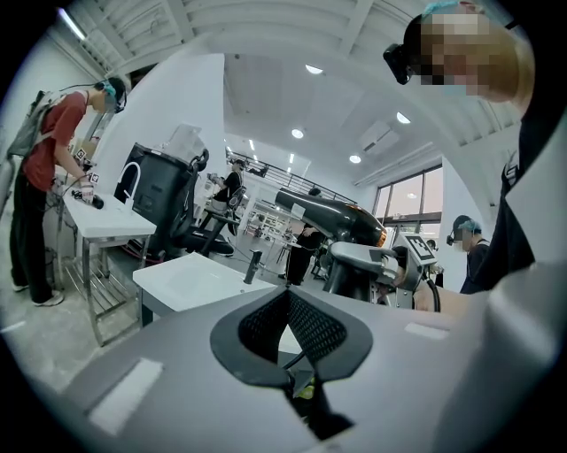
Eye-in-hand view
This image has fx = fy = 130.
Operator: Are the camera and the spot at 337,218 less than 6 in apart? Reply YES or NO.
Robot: NO
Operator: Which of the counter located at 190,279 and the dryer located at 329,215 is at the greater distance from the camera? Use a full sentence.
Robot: Depth comparison of the counter located at 190,279 and the dryer located at 329,215: the farther is the counter.
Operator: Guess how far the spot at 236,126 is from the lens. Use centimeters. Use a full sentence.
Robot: Measured from the camera, the spot at 236,126 is 547.9 cm away.
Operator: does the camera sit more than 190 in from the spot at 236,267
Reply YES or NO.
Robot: NO
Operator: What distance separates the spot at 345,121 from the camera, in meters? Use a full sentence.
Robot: From where the picture was taken, the spot at 345,121 is about 3.796 m away.
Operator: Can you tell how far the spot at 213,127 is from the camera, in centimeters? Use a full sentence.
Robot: The spot at 213,127 has a depth from the camera of 247.4 cm.
